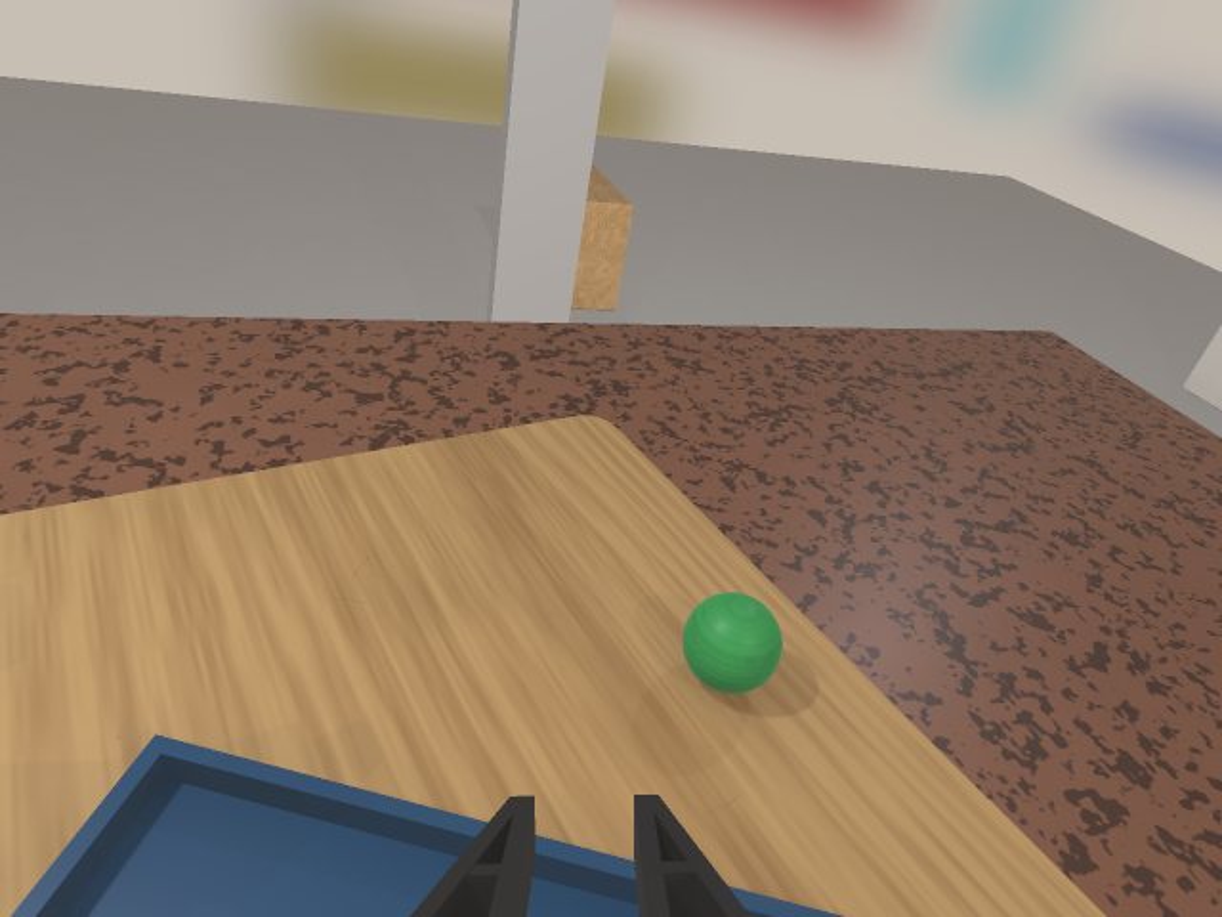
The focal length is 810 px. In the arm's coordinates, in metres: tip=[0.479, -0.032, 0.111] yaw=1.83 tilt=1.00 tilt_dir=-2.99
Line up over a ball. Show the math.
Ball: pixel (732, 642)
Going straight down, the gripper lands: below the image
Gap right in the image ≈ 0.066 m
Gap up in the image ≈ 0.125 m
Image right, in the arm's axes = (cos(yaw), sin(yaw)) = (cos(1.83), sin(1.83)) = (-0.256, 0.967)
Image up, in the arm's axes = (-sin(yaw), cos(yaw)) = (-0.967, -0.256)
Move = gap right × image right + gap up × image up = 0.066 × (-0.256, 0.967) + 0.125 × (-0.967, -0.256) = (-0.138, 0.032) m
Goal = tip + move = (0.479, -0.032) + (-0.138, 0.032) = (0.341, 0.000) m
Length of the move = √((-0.138)² + 0.032²) = 0.142 m
Already lined up (within 0.02 m)? 0.142 ≥ 0.02, so no
